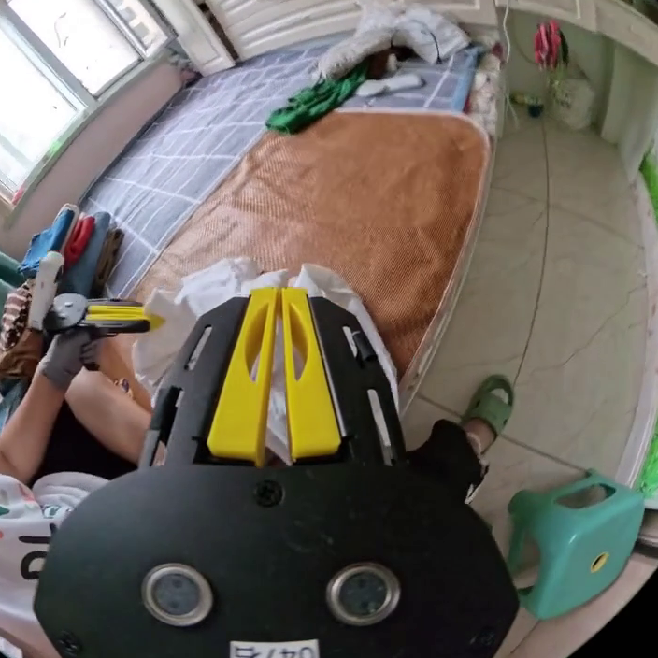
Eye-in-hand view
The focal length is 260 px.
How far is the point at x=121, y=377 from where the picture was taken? 60.3 centimetres.
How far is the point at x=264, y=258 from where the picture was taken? 61.6 centimetres.
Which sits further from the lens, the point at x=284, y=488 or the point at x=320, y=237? The point at x=320, y=237.
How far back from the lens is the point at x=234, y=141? 92.4 centimetres.
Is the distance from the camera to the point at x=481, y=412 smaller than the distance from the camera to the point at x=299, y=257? No.
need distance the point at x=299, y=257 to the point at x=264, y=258 10.1 centimetres.
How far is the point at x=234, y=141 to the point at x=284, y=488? 128.9 centimetres.
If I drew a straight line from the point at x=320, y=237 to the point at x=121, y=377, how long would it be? 67.7 centimetres.
